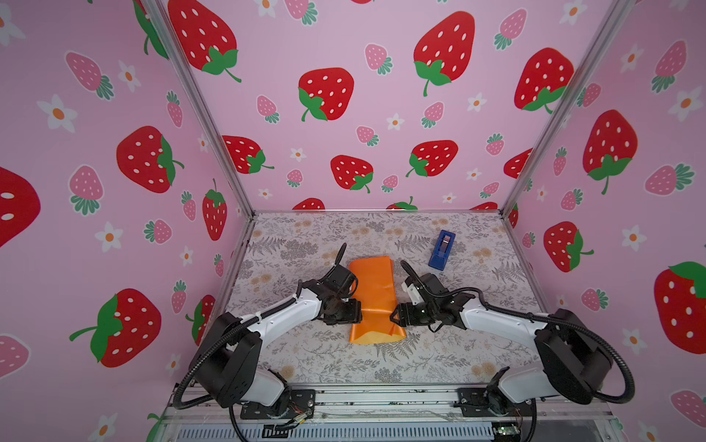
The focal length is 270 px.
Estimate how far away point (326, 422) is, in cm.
72.9
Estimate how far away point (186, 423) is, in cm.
72.7
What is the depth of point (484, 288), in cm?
99.0
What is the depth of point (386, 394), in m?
0.78
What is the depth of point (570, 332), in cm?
48.9
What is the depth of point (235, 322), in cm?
46.2
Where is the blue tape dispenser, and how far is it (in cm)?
(438, 259), 99.7 cm
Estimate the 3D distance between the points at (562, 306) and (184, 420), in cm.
122.4
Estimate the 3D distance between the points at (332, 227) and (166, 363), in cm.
71.8
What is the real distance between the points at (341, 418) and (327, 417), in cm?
3.8
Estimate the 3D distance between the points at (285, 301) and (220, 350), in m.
0.14
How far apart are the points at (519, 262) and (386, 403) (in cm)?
73.6
